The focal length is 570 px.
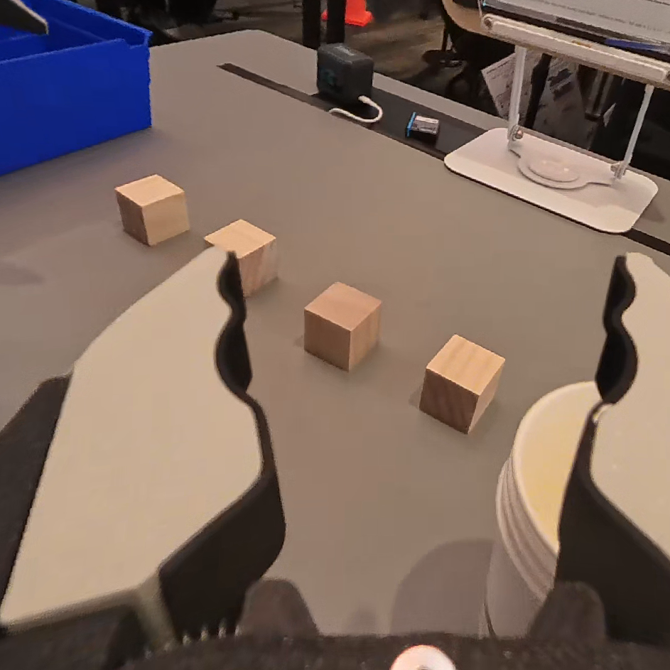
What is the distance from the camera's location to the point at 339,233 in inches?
20.87

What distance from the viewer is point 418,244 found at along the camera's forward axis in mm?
520

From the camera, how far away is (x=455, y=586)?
0.974 feet

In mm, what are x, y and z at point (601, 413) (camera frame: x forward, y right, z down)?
(78, 39, 11)

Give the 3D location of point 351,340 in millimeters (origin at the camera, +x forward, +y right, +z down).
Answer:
(384, 13, 2)

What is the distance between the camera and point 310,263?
1.626ft

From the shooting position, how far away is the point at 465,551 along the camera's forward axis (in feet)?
1.015

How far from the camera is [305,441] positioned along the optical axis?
1.190 ft

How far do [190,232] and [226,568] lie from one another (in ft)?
1.569

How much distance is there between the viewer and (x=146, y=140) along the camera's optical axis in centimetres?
64.8

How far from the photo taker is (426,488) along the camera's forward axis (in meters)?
0.337

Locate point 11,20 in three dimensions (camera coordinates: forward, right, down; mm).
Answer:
(311, -162, -162)

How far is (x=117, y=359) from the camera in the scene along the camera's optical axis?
9.7 cm
